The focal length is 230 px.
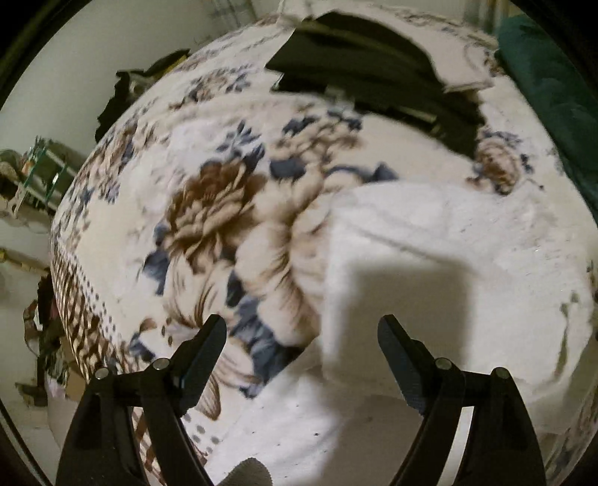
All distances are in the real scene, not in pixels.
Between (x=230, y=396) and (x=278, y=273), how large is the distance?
0.139m

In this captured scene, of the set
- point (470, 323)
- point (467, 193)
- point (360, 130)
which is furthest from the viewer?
point (360, 130)

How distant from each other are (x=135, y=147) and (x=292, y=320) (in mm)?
504

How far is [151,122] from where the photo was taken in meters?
0.399

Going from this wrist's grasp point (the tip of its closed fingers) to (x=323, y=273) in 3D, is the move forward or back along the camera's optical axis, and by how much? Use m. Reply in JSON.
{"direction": "forward", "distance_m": 0.089}

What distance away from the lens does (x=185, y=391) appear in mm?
66

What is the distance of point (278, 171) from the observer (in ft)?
0.889

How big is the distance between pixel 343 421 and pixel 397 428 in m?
0.053

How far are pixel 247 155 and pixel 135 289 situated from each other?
0.805 feet

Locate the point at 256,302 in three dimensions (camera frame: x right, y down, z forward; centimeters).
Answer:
(-4.4, 4.7, 21.9)

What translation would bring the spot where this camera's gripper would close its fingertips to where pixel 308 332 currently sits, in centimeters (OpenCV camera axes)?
(0.7, 3.8, 7.4)

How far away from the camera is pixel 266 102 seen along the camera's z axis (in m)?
0.325

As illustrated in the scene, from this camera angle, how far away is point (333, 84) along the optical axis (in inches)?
10.08

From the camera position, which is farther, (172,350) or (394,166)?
(394,166)

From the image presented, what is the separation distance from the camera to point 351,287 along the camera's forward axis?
20.7 cm

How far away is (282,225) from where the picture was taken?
0.804 ft

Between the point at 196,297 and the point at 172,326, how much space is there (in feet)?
0.156

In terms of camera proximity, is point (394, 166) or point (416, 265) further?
point (394, 166)

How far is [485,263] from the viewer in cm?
19.4

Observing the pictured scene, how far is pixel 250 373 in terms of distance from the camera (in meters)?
0.197

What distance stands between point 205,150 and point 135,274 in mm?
219

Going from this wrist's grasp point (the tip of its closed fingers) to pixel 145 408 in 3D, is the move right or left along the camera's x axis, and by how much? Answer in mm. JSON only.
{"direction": "left", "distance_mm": 49}

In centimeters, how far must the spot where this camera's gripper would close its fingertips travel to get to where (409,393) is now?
7.7

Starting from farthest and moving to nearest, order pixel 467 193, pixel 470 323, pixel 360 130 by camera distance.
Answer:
pixel 360 130 → pixel 467 193 → pixel 470 323

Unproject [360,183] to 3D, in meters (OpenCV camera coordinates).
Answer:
(0.070, -0.084, 0.252)

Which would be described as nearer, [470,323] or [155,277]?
[470,323]

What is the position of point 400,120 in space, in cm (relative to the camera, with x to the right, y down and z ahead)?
(14.9, -20.3, 27.5)
